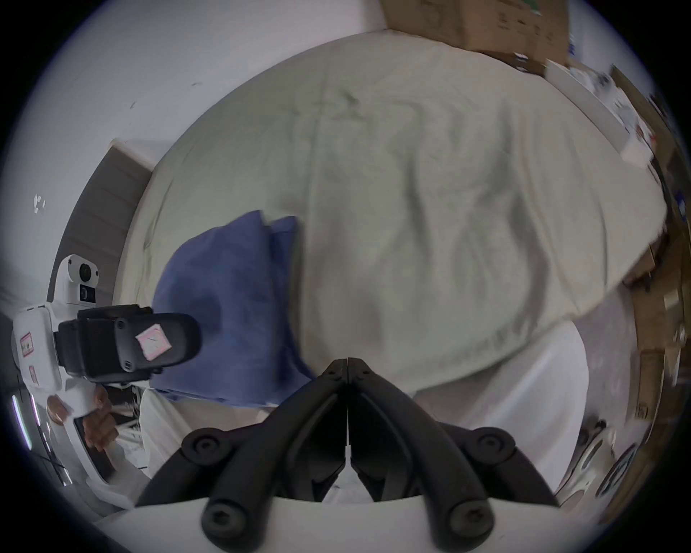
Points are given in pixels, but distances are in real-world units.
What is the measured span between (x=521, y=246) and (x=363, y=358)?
0.160 meters

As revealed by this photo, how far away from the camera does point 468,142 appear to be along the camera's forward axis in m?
0.167

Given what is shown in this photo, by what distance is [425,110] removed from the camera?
196 millimetres

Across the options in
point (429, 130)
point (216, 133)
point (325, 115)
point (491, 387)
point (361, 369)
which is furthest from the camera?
point (216, 133)

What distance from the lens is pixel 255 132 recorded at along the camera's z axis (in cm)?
30.2

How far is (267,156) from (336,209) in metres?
0.169

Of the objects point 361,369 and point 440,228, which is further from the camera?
point 440,228

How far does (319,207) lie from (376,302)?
11.0cm

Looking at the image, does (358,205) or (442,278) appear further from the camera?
(358,205)

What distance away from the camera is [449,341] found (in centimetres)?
13.3

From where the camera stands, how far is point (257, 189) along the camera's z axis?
23.9 centimetres

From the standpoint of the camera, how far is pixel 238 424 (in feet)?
1.021

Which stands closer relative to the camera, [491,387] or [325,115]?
[491,387]

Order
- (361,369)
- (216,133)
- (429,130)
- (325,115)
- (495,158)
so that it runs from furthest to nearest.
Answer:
(216,133), (325,115), (429,130), (495,158), (361,369)

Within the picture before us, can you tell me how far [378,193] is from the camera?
0.181m

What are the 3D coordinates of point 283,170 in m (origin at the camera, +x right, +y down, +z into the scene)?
(-0.079, -0.136, 0.233)

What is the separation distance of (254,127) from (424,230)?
0.388 m

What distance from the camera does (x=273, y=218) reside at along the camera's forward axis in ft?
0.701

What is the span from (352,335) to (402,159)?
0.585 ft

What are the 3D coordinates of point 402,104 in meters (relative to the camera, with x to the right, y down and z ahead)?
(0.079, -0.240, 0.211)

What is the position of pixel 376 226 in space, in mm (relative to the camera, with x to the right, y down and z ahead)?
(27, -43, 172)

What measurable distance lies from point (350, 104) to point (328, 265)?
0.852 ft

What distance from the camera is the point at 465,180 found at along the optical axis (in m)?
0.158
